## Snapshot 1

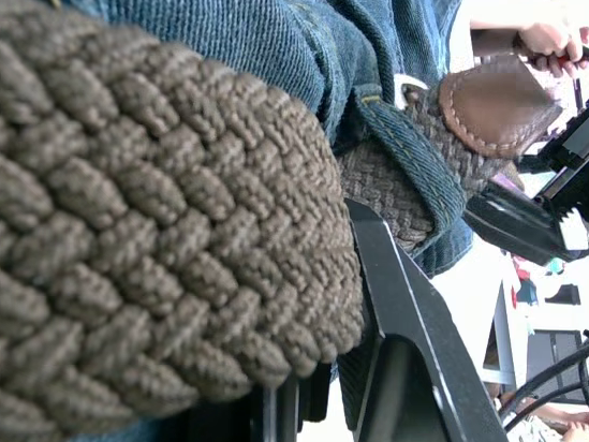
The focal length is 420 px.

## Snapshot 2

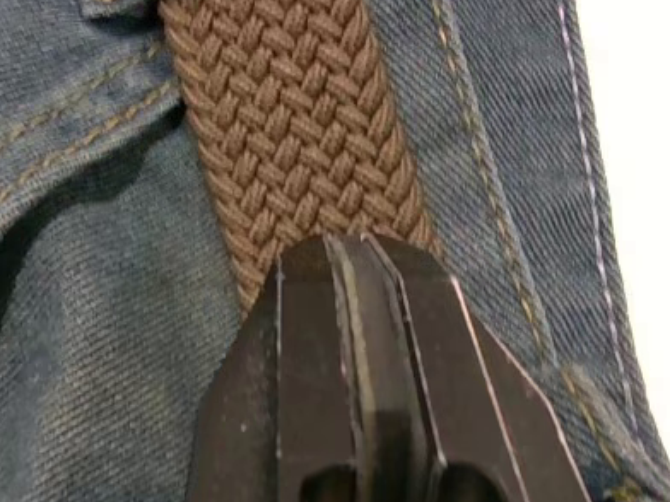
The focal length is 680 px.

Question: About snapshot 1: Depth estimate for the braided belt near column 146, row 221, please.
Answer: 4.7 cm.

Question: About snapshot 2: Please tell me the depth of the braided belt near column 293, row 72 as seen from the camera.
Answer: 9.4 cm.

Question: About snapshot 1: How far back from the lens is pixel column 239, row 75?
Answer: 5.5 cm.

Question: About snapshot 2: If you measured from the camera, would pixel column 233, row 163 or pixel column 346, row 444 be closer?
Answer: Pixel column 346, row 444.

